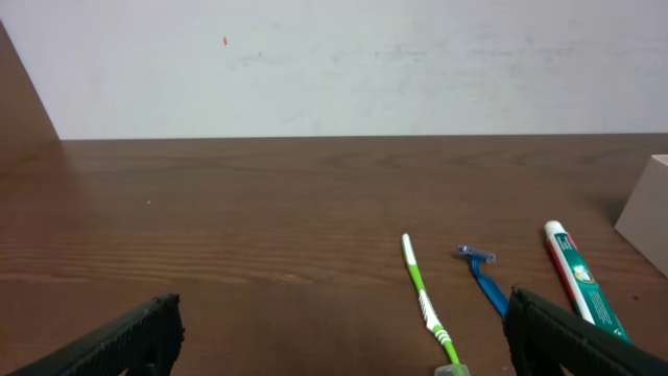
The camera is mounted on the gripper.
Question: If you want to line up with the green label, is it a left or a right move?
Answer: right

Question: does the gripper need to shift left to line up with the green-and-white toothbrush
Answer: nope

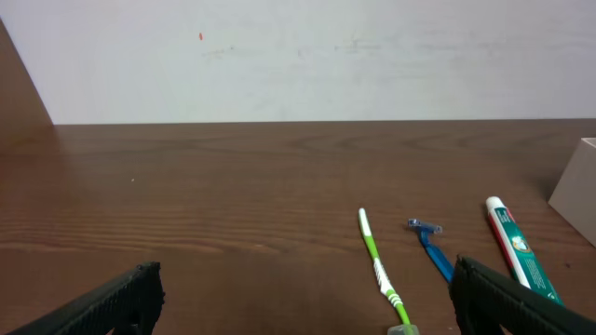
Question: If you want to line up with the green-and-white toothbrush, is it a left or a right move?
Answer: right

Question: does the gripper need to shift left to line up with the teal Colgate toothpaste tube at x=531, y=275
Answer: nope

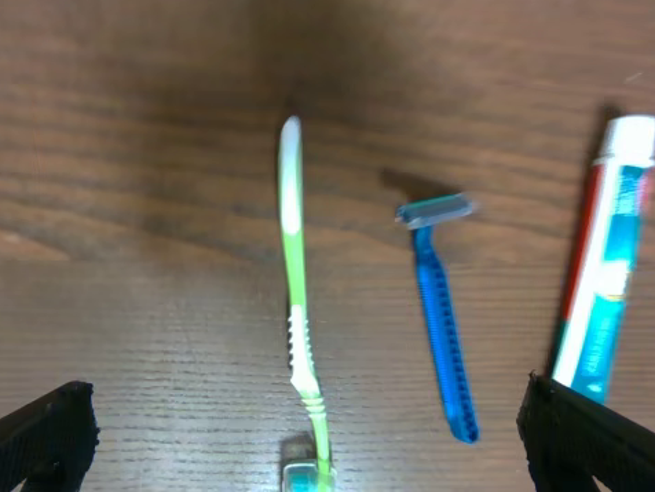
Question: If you want to line up with the teal Colgate toothpaste tube, is it a left or a right move?
Answer: right

